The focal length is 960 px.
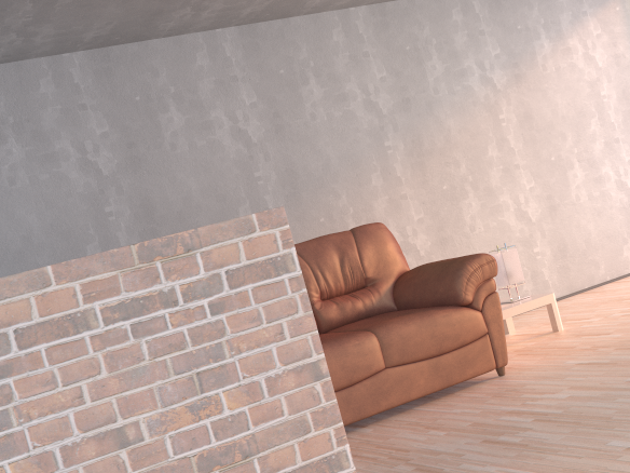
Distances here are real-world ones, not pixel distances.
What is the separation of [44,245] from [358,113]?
2408 mm

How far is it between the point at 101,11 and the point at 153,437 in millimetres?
3625

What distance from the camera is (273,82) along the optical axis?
21.6 ft

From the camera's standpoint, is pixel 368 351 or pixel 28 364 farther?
pixel 368 351

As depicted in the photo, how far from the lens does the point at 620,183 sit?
309 inches

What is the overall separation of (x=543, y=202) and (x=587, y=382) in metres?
3.31

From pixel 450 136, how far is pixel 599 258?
1.63 metres

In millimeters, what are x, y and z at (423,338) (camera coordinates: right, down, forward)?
(543, 512, 4790)

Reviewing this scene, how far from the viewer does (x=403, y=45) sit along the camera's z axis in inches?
279

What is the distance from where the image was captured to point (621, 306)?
6.32m

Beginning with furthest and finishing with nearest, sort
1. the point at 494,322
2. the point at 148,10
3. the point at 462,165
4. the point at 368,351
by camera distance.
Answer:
the point at 462,165 → the point at 148,10 → the point at 494,322 → the point at 368,351

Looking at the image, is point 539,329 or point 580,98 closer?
point 539,329

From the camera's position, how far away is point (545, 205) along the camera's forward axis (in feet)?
24.6

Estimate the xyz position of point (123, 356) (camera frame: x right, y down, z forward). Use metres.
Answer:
(-0.45, 0.28, 2.21)

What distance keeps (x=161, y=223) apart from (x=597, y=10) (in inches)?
163

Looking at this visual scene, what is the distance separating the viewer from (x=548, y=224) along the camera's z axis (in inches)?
294

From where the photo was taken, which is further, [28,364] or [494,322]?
[494,322]

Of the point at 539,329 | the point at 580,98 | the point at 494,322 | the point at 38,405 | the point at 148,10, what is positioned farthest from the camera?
the point at 580,98

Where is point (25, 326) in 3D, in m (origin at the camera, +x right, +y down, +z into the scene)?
(-0.65, 0.20, 2.12)

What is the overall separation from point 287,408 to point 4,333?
713 millimetres

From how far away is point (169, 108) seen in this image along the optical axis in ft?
20.4

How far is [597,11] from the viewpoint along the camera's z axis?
7.95 m

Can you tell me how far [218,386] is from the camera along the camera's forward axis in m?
2.31
